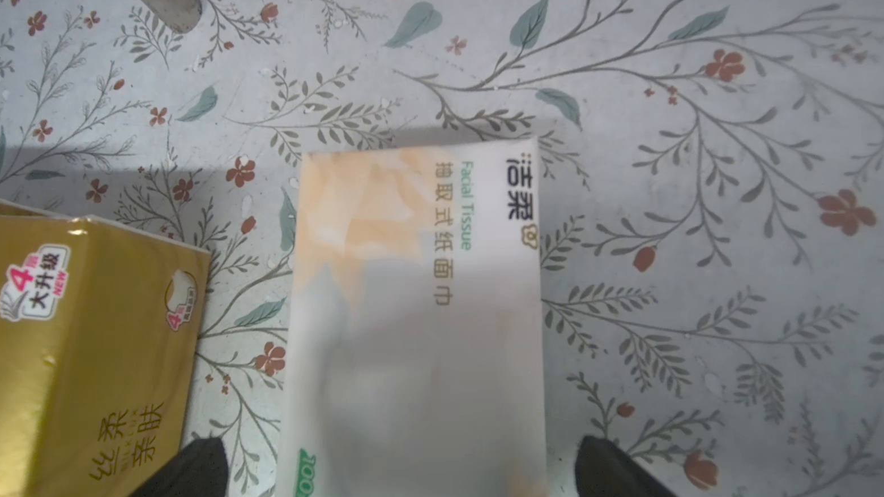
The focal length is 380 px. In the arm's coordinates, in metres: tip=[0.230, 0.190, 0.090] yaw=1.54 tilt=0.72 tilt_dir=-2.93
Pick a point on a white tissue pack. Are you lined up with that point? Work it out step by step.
White tissue pack: pixel (414, 490)
Going straight down, the gripper lands at: (419, 439)
Gap right in the image ≈ -0.003 m
Gap up in the image ≈ -0.014 m
Image right, in the arm's axes = (cos(yaw), sin(yaw)) = (cos(1.54), sin(1.54)) = (0.031, 1.000)
Image up, in the arm's axes = (-sin(yaw), cos(yaw)) = (-1.000, 0.031)
Move = gap right × image right + gap up × image up = -0.003 × (0.031, 1.000) + (-0.014) × (-1.000, 0.031) = (0.014, -0.003) m
Goal = tip + move = (0.230, 0.190) + (0.014, -0.003) = (0.244, 0.187) m
Distance to move = √(0.014² + (-0.003)²) = 0.014 m
Lined up (within 0.02 m)? 0.014 < 0.02, so yes
